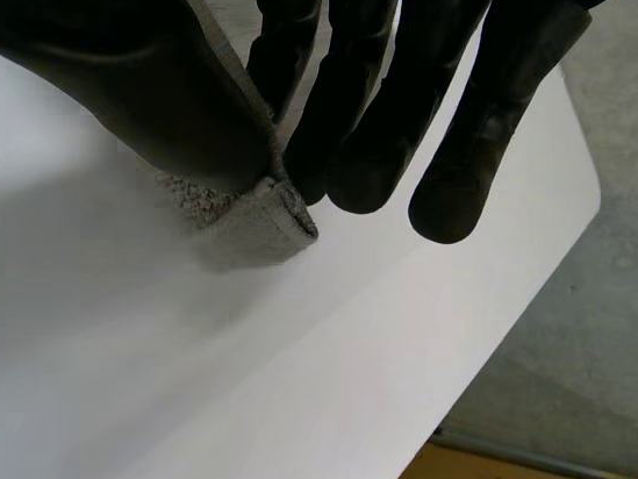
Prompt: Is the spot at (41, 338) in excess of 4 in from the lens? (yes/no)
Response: yes

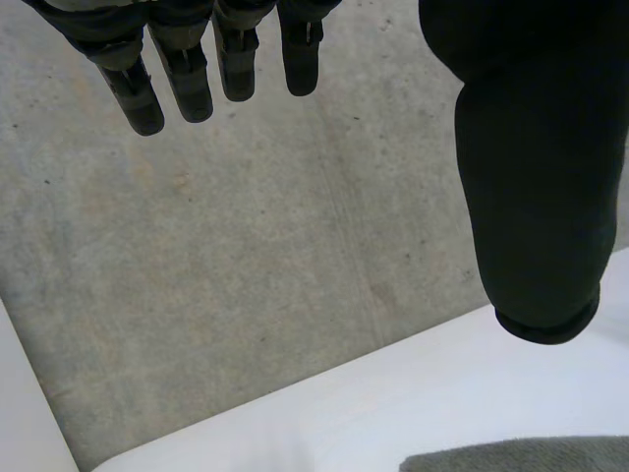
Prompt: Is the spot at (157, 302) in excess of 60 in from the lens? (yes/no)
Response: no

